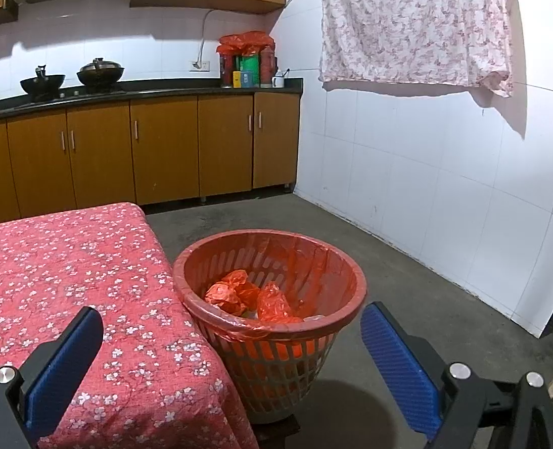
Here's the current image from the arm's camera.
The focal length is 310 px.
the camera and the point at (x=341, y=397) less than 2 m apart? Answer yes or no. yes
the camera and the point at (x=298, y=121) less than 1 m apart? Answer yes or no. no
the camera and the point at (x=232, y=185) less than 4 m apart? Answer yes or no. yes
